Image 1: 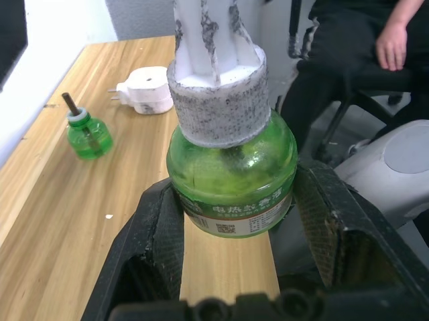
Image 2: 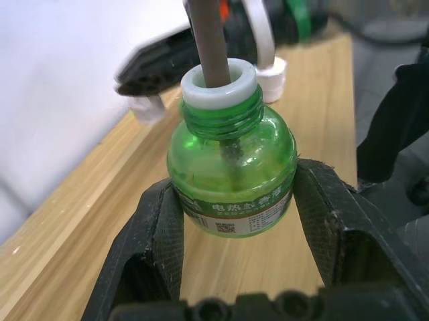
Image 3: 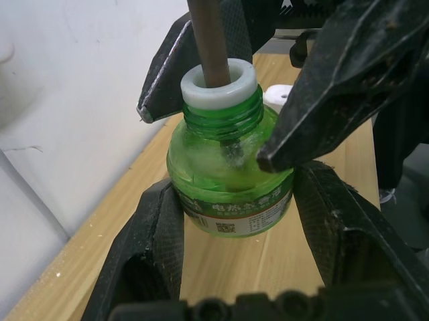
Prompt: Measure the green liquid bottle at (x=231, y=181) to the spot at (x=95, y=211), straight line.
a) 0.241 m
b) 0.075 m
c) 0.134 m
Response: a

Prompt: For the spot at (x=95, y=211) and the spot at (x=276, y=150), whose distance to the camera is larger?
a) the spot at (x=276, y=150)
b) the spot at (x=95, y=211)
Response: b

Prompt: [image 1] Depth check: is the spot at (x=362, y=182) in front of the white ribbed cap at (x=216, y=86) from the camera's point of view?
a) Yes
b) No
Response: b

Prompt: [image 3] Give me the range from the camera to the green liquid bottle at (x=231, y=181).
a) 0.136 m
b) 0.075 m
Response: b

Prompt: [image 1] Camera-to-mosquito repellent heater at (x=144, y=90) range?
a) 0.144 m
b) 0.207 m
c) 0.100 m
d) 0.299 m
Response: d

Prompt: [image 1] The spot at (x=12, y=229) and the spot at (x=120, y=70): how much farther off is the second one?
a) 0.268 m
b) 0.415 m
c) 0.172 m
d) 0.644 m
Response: c

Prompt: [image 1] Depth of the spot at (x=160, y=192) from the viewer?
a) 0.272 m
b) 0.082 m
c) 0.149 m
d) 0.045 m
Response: b

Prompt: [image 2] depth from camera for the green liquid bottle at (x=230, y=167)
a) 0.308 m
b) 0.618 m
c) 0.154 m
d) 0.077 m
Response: d

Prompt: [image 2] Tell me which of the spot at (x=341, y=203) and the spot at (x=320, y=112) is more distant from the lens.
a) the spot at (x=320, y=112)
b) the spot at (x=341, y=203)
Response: a

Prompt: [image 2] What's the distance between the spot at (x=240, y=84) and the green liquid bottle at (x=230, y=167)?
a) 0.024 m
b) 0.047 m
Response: a

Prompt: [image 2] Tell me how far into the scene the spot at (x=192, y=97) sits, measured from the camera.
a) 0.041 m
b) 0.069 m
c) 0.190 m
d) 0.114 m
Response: b

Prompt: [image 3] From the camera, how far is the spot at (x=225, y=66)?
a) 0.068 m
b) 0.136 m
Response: a

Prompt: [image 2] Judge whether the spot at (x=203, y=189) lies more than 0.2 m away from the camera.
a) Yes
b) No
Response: b

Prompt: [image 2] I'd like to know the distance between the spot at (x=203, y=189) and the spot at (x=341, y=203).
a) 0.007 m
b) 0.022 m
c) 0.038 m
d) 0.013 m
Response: c

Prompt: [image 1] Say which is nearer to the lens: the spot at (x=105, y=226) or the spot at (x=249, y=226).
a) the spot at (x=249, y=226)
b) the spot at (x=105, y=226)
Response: a

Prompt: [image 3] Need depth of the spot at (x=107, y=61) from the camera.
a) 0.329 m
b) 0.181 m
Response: a

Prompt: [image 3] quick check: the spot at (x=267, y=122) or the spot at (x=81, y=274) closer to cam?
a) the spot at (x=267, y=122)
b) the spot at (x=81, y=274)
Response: a

